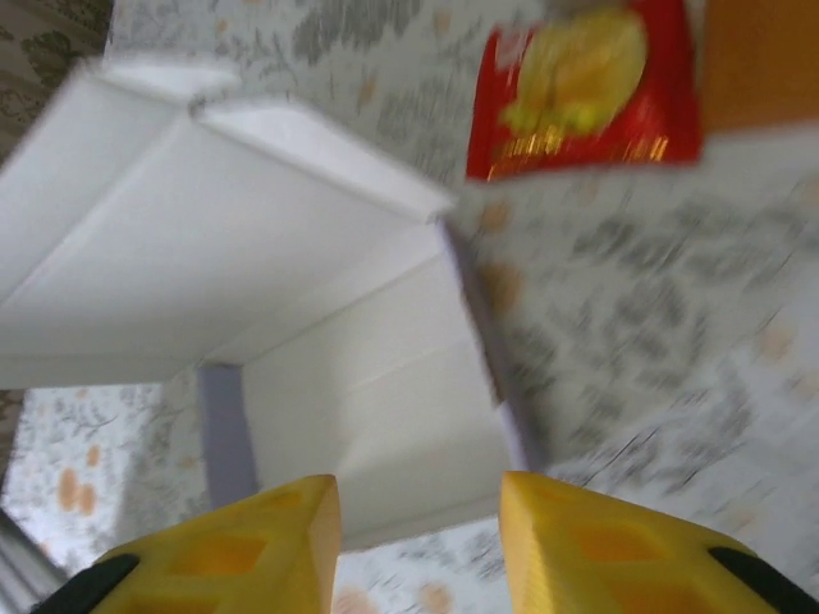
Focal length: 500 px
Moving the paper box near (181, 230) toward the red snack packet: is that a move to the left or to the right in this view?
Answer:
right
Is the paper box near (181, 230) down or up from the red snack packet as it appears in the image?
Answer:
down
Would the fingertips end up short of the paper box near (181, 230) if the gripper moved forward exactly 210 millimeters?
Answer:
no
